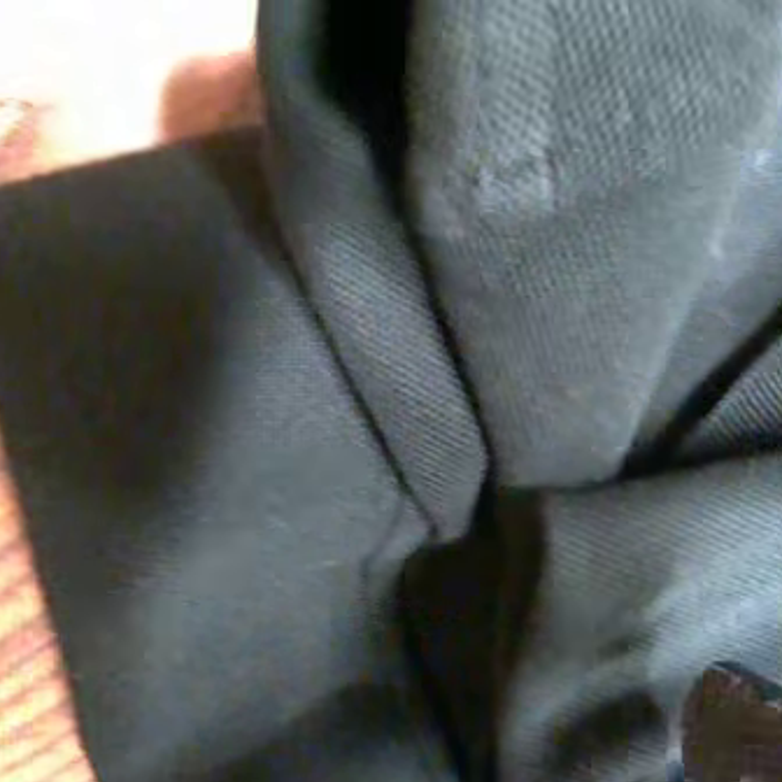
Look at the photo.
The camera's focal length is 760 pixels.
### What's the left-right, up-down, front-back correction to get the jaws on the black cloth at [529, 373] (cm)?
Right 2.7 cm, up 3.3 cm and forward 2.4 cm.

